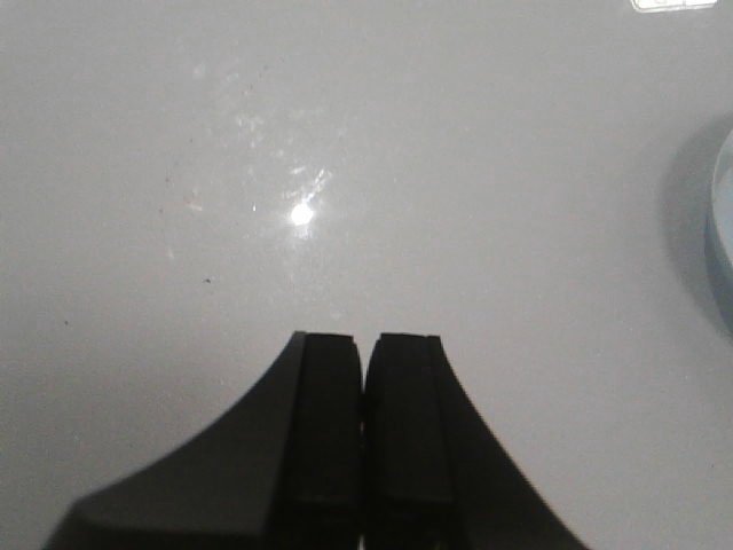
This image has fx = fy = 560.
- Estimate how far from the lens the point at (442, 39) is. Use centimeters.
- Its depth is about 37.7 cm.
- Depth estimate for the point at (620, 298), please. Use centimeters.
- Approximately 29.5 cm.
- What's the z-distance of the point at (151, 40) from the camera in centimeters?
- Looks like 38.0 cm.
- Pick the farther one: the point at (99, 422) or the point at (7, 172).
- The point at (7, 172).
